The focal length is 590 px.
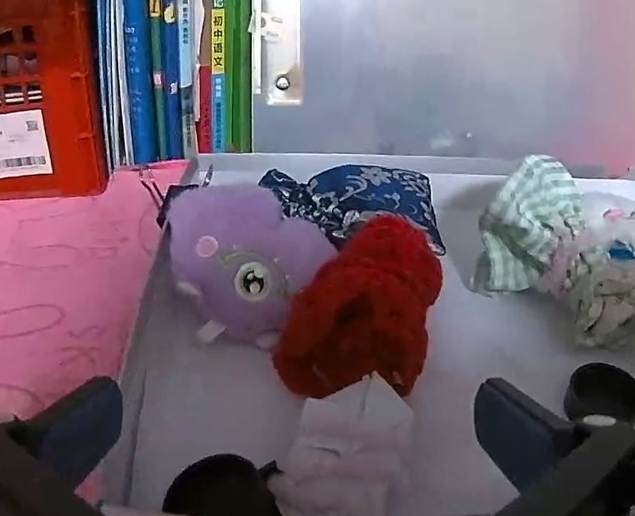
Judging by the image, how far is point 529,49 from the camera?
13.71 inches

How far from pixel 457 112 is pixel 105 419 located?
298 millimetres

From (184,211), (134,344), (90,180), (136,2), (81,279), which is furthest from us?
(90,180)

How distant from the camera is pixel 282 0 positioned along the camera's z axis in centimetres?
32.4

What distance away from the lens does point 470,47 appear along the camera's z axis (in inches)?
13.60

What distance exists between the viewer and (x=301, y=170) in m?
0.32

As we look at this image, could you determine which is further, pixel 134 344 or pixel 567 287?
pixel 567 287

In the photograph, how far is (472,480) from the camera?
189 millimetres

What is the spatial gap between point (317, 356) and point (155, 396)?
0.193 feet

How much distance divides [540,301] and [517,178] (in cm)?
6.4

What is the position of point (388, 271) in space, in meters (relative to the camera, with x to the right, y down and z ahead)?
(0.026, 0.005, 0.217)

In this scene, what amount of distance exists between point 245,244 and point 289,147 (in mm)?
126

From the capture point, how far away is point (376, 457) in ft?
0.56

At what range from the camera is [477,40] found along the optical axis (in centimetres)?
34.4

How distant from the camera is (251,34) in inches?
12.92

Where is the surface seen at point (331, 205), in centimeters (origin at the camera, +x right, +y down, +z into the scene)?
(0.7, -2.5, 28.0)

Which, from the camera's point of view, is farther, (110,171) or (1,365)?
(110,171)

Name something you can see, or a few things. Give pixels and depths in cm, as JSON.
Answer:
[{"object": "small black cap", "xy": [605, 392], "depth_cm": 21.4}, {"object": "shallow grey box", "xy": [140, 336], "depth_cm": 20.4}]
